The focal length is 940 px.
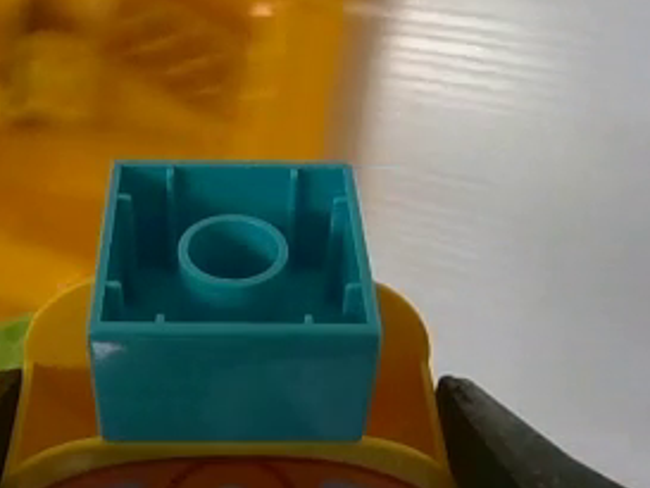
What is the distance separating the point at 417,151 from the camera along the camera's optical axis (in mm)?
343

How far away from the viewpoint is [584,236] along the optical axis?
0.328 meters

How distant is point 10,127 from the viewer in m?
0.398

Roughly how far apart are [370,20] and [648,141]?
4.13 inches

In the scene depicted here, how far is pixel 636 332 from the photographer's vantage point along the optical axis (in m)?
0.327

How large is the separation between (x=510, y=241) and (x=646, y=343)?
5.8cm

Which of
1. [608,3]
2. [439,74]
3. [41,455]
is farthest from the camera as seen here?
[439,74]

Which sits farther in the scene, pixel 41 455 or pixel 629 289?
pixel 629 289

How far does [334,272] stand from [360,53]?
9.50 inches

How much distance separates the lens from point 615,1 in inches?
12.27

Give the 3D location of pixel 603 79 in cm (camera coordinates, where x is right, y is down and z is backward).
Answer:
(9.2, -5.4, -31.7)

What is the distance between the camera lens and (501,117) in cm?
33.1

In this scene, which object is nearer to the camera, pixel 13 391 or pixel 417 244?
pixel 13 391

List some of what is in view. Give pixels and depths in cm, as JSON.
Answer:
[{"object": "teal-and-yellow lego", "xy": [236, 310], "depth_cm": 10.6}]

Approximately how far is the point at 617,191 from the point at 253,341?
249mm

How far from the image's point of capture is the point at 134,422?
0.344ft

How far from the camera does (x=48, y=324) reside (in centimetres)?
13.1

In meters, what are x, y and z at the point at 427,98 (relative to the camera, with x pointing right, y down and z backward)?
(0.036, -0.052, -0.338)
